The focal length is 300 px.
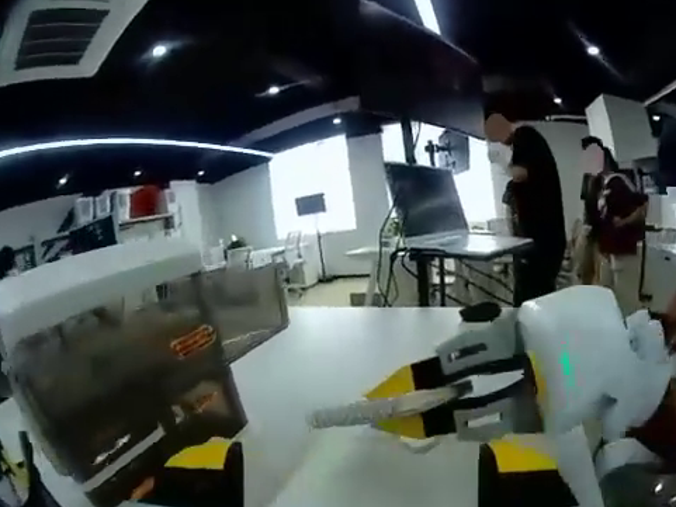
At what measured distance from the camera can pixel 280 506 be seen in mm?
188

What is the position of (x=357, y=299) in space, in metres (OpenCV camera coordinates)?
(0.223, 0.527, 3.344)

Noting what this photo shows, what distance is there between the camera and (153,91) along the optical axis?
8.215ft

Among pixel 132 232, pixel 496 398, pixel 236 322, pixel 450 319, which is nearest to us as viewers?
pixel 496 398

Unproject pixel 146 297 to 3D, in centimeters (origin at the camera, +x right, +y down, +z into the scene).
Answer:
(-17.6, 3.2, 23.0)

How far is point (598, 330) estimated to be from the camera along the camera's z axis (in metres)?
0.092

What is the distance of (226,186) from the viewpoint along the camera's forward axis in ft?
18.446

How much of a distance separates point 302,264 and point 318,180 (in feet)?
4.944

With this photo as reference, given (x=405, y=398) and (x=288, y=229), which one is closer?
(x=405, y=398)

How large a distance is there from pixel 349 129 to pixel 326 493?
5100 millimetres

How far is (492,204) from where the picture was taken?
394.6 centimetres

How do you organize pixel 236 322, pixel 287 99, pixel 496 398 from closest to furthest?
pixel 496 398 < pixel 236 322 < pixel 287 99

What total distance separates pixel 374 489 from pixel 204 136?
16.234 feet

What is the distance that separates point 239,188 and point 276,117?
6.023 feet

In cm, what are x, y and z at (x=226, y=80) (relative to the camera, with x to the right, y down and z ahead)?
(-130.4, -206.8, 288.0)

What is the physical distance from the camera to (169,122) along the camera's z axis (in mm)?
3312

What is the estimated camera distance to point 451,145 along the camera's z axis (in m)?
1.636

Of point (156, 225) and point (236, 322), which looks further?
point (156, 225)

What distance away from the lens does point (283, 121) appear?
4.312 metres

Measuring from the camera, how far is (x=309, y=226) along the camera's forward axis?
16.619 ft

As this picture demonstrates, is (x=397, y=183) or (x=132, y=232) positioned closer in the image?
(x=397, y=183)

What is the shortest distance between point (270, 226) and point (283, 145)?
152.3cm

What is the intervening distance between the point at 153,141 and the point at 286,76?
1883mm
